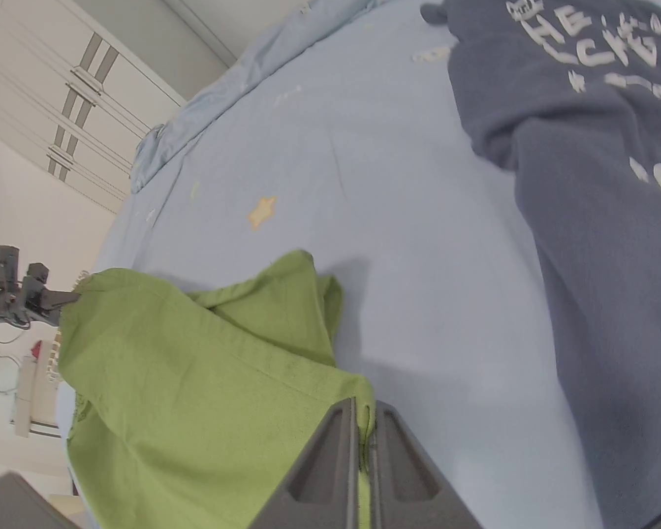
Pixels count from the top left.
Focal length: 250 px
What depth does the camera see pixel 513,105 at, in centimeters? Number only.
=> 10.3
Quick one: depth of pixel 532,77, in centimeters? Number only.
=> 11.0
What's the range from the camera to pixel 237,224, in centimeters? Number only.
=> 23.6
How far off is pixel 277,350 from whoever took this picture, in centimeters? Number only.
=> 11.7
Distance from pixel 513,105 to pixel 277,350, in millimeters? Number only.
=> 176
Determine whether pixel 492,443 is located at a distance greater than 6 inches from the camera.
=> no
